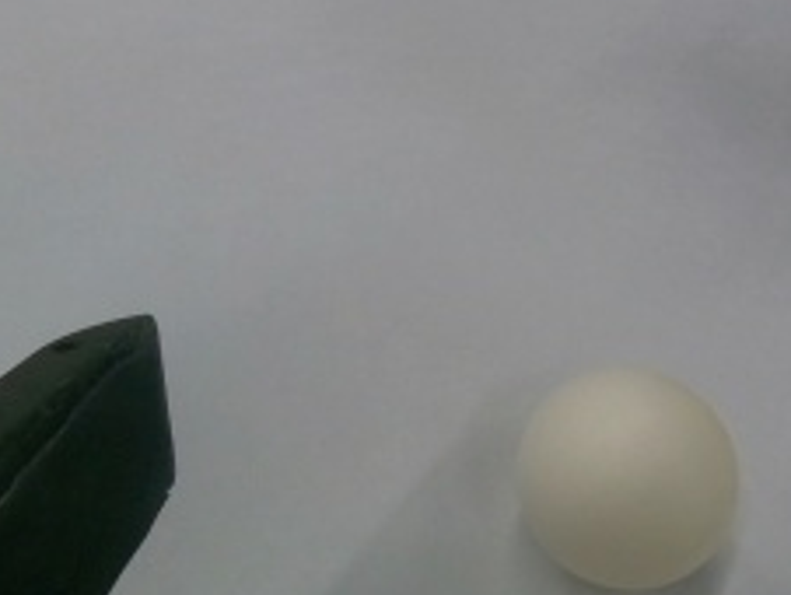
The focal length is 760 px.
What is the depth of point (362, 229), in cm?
22.0
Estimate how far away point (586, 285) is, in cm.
21.3
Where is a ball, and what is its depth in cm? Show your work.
Location: (624, 474)
Opposite edges: (628, 369), (628, 589)
Apparent size = 589 - 369 = 220 px
Physical size: about 4.0 cm
Depth = focal length * physical size / apparent size = 760 * 4.0 / 220 = 13.8 cm
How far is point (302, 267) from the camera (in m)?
0.206
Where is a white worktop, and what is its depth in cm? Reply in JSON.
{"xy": [236, 120], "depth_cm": 25.3}
